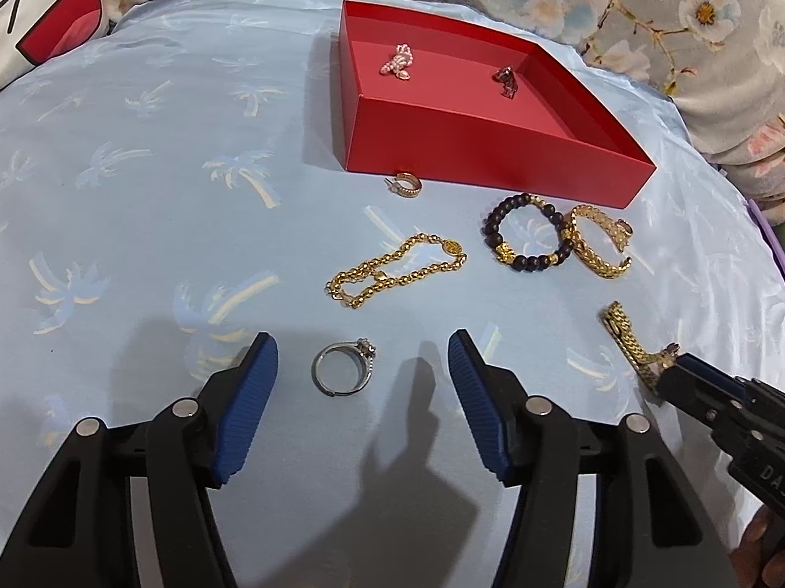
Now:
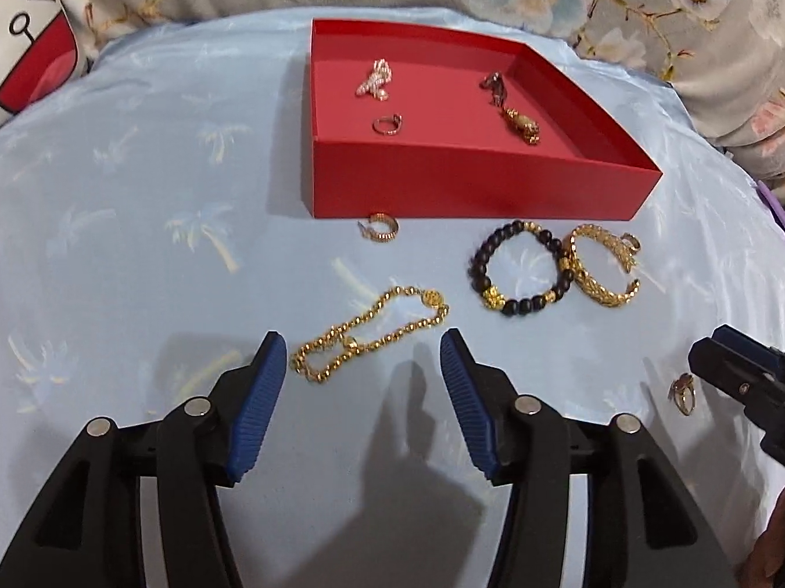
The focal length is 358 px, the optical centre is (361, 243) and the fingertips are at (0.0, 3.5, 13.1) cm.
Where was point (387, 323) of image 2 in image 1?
[413, 263]
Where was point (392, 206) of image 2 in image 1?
[417, 167]
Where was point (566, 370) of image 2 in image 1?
[566, 323]
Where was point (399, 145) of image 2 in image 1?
[431, 109]
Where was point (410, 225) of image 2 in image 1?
[432, 185]
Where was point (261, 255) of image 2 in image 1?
[298, 198]
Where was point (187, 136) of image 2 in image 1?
[220, 93]
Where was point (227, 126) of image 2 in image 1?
[260, 88]
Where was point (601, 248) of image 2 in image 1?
[597, 228]
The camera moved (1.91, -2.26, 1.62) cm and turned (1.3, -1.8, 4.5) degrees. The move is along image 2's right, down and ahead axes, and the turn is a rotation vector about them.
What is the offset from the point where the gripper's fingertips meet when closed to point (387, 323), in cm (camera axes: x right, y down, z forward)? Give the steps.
Same point in image 1: (413, 263)
Lens distortion: small
With the camera's turn undone = (413, 263) rotated by (-1.3, 1.8, -4.5) degrees = (426, 267)
Parallax in y = 267 - 323 = -56 px
Pixels from centre = 267 - 243 = 24 px
Depth = (focal length * move down - pixels from centre * move ahead) / parallax = (358 * (-2.26) - 24 * 1.62) / (-56) = (-809.08 - 38.88) / (-56) = -847.96 / (-56) = 15.1 cm
Right of the camera = (x - centre x) * depth / focal length = (387 - 361) * 15.1 / 358 = 1.1 cm
Down from the camera = (y - centre y) * depth / focal length = (323 - 243) * 15.1 / 358 = 3.4 cm
From the fingertips = (right, down, depth) - fingertips = (1.1, 3.4, 15.1) - (0.0, 3.5, 13.1) = (1.1, -0.1, 2.0) cm
Between the fingers? no
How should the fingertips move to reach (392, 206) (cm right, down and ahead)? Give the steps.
Same point in image 1: (417, 167)
Lens distortion: small
With the camera's turn undone = (417, 167) rotated by (-1.3, 1.8, -4.5) degrees = (422, 170)
Parallax in y = 170 - 206 = -36 px
Pixels from centre = 170 - 243 = -73 px
Depth = (focal length * move down - pixels from centre * move ahead) / parallax = (358 * (-2.26) - (-73) * 1.62) / (-36) = (-809.08 - (-118.26)) / (-36) = -690.82 / (-36) = 19.2 cm
Right of the camera = (x - centre x) * depth / focal length = (392 - 361) * 19.2 / 358 = 1.7 cm
Down from the camera = (y - centre y) * depth / focal length = (206 - 243) * 19.2 / 358 = -2.0 cm
From the fingertips = (right, down, depth) - fingertips = (1.7, -2.0, 19.2) - (0.0, 3.5, 13.1) = (1.7, -5.5, 6.1) cm
Between the fingers? no
